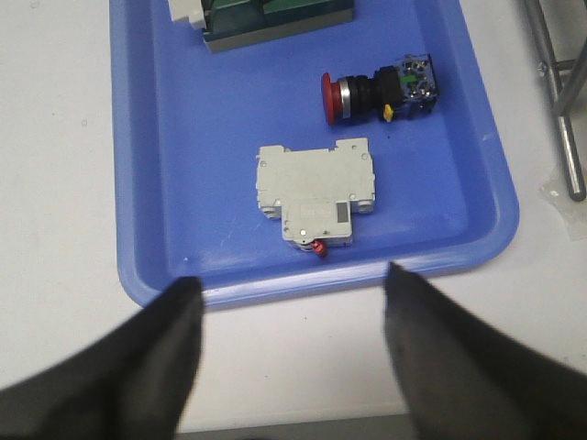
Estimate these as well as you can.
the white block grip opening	2.9 in
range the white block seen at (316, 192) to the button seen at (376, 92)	3.3 in
